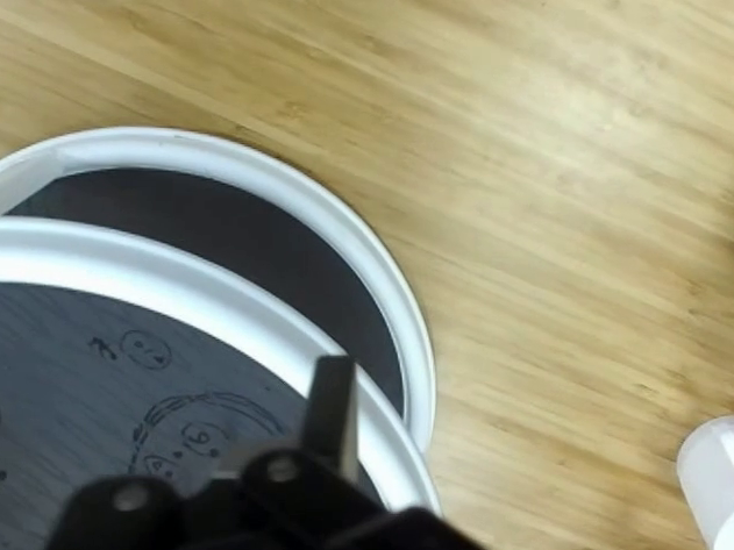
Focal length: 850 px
### So how far away from us is the spot at (684, 37) in this picture?
Estimated at 42.7 cm.

### Along the viewing direction, how far away is the spot at (330, 69)?
About 44.3 cm.

### i need the depth for the spot at (137, 291)
It's roughly 29.1 cm from the lens.

### How much distance separates the camera from the spot at (143, 387)?
That's 31.0 cm.

### How far does the camera sit from the spot at (351, 529)?
I'd estimate 9.7 cm.

### Compute the norm of the vector from the spot at (351, 529) to the spot at (143, 387).
Somewhere around 22.6 cm.

